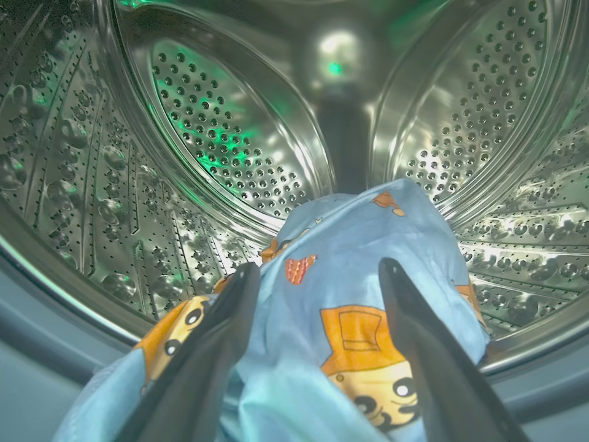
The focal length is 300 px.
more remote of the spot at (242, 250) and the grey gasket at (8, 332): the spot at (242, 250)
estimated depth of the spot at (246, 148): 39.6 centimeters
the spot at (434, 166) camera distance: 36.7 centimeters
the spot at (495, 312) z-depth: 26.1 centimeters
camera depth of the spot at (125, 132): 35.7 centimeters
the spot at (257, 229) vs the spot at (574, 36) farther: the spot at (257, 229)
